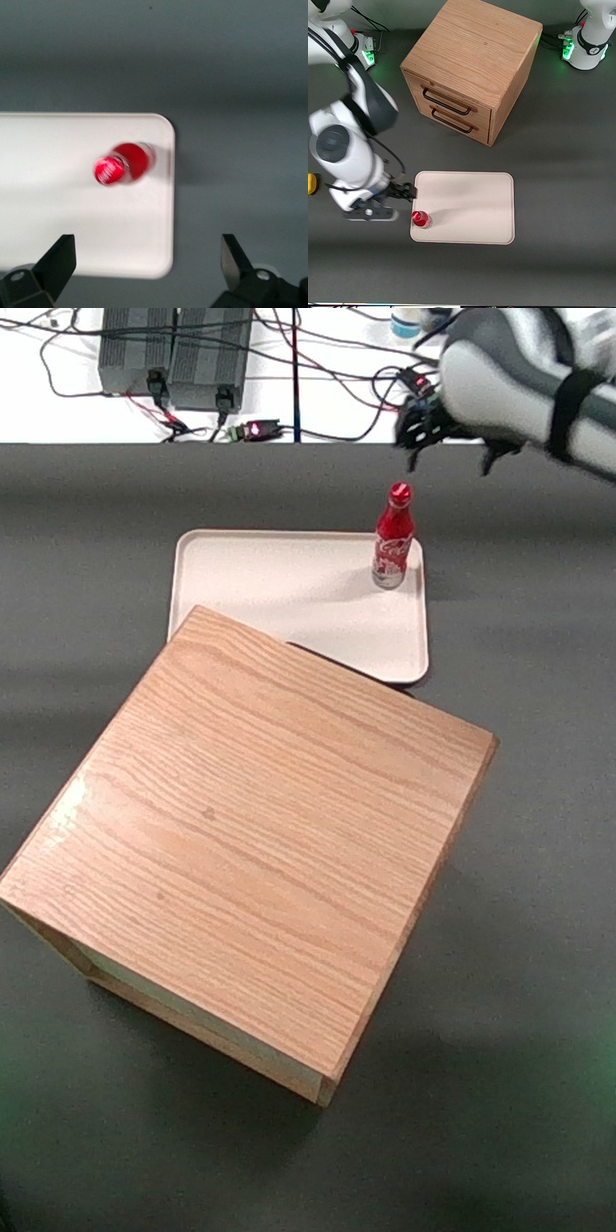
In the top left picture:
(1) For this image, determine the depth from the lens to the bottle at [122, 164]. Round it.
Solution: 25 cm
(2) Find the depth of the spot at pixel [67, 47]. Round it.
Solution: 40 cm
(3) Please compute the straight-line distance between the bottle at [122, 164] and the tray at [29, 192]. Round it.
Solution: 25 cm
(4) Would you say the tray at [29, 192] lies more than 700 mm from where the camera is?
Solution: Nope
